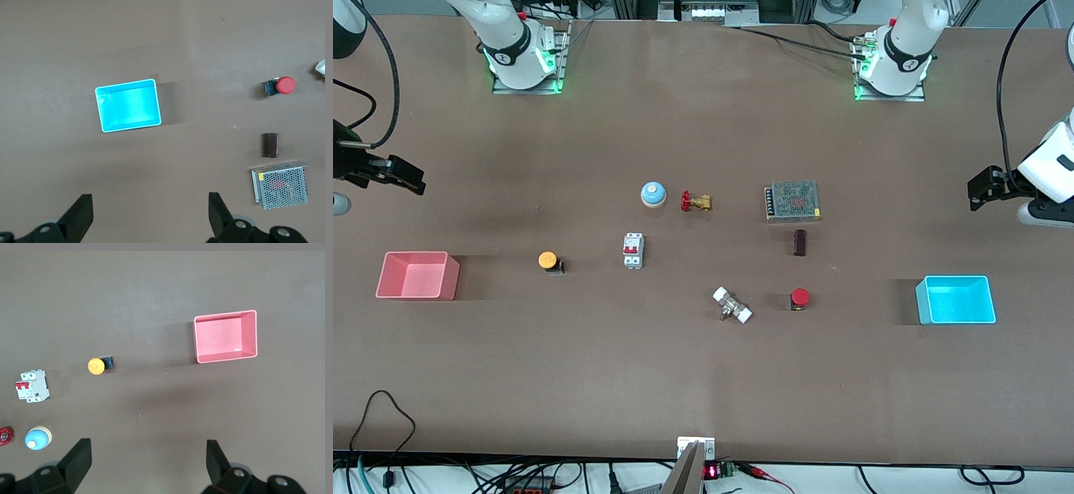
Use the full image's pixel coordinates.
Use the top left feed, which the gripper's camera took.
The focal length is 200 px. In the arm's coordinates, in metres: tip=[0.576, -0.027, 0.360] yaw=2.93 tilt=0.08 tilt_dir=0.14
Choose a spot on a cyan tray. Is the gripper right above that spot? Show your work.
Cyan tray: at (127, 106)
Going straight down, the gripper lands at: (170, 131)
Offset right in the picture ~ -0.113 m
Offset up in the picture ~ 0.069 m
Picture right, in the arm's axes = (cos(yaw), sin(yaw)) = (cos(2.93), sin(2.93)) = (-0.978, 0.210)
Picture up, in the arm's axes = (-sin(yaw), cos(yaw)) = (-0.210, -0.978)
Move = offset right * picture right + offset up * picture up = -0.113 * (-0.978, 0.210) + 0.069 * (-0.210, -0.978) = (0.096, -0.091) m
New position = tip + move = (0.576, -0.027) + (0.096, -0.091) = (0.672, -0.118) m
Length of the move = sqrt(0.096**2 + (-0.091)**2) = 0.132 m
Lined up (within 0.02 m)? 0.132 >= 0.02, so no
